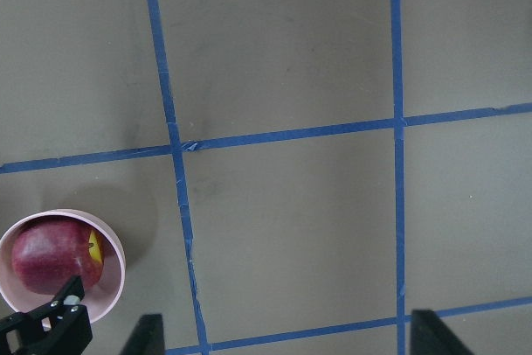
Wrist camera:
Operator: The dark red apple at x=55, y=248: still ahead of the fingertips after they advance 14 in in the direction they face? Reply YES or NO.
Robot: NO
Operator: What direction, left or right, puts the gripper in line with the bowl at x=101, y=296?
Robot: left
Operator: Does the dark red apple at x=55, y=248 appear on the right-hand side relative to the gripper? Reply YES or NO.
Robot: NO
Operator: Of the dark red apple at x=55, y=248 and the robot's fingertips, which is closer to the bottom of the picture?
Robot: the robot's fingertips
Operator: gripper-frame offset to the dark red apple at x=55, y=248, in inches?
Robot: 7.5 in to the left, 1.1 in down, 7.8 in forward
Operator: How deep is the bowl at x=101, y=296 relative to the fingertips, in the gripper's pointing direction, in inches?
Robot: around 9.3 in
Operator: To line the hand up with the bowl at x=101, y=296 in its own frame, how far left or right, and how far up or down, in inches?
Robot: 6.6 in to the left, 3.5 in down
